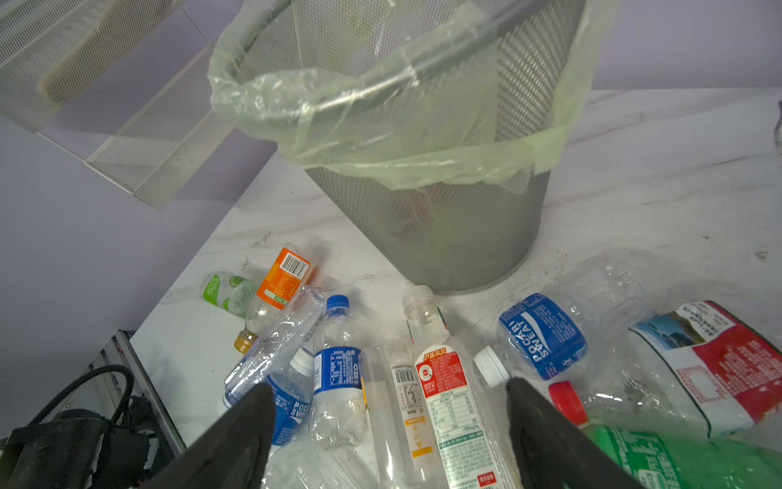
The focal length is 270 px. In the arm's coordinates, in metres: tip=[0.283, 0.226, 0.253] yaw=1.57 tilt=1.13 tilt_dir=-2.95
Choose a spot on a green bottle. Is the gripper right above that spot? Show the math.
Green bottle: pixel (669, 462)
Where the gripper would land: (467, 429)
Error right in the picture: about 0.125 m
Error up in the picture: about -0.019 m
Picture right, in the arm's axes = (cos(yaw), sin(yaw)) = (cos(1.57), sin(1.57)) = (0.001, 1.000)
Picture up, in the arm's axes = (-sin(yaw), cos(yaw)) = (-1.000, 0.001)
Move = error right * picture right + error up * picture up = 0.125 * (0.001, 1.000) + (-0.019) * (-1.000, 0.001) = (0.019, 0.125) m
New position = tip + move = (0.283, 0.226) + (0.019, 0.125) = (0.302, 0.351) m
Distance to move = sqrt(0.019^2 + 0.125^2) = 0.126 m
Lined up (within 0.02 m)? 0.126 >= 0.02, so no
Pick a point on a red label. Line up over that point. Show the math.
Red label: pixel (441, 372)
Where the gripper would land: (467, 429)
Error right in the picture: about -0.017 m
Error up in the picture: about 0.041 m
Picture right, in the arm's axes = (cos(yaw), sin(yaw)) = (cos(1.57), sin(1.57)) = (0.001, 1.000)
Picture up, in the arm's axes = (-sin(yaw), cos(yaw)) = (-1.000, 0.001)
Move = error right * picture right + error up * picture up = -0.017 * (0.001, 1.000) + 0.041 * (-1.000, 0.001) = (-0.041, -0.017) m
New position = tip + move = (0.283, 0.226) + (-0.041, -0.017) = (0.242, 0.209) m
Distance to move = sqrt((-0.041)^2 + (-0.017)^2) = 0.044 m
Already lined up (within 0.02 m)? 0.044 >= 0.02, so no
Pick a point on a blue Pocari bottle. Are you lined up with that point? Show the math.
Blue Pocari bottle: pixel (560, 324)
Where the gripper would land: (467, 429)
Error right in the picture: about 0.090 m
Error up in the picture: about 0.070 m
Picture right, in the arm's axes = (cos(yaw), sin(yaw)) = (cos(1.57), sin(1.57)) = (0.001, 1.000)
Picture up, in the arm's axes = (-sin(yaw), cos(yaw)) = (-1.000, 0.001)
Move = error right * picture right + error up * picture up = 0.090 * (0.001, 1.000) + 0.070 * (-1.000, 0.001) = (-0.070, 0.090) m
New position = tip + move = (0.283, 0.226) + (-0.070, 0.090) = (0.213, 0.316) m
Distance to move = sqrt((-0.070)^2 + 0.090^2) = 0.114 m
Lined up (within 0.02 m)? 0.114 >= 0.02, so no
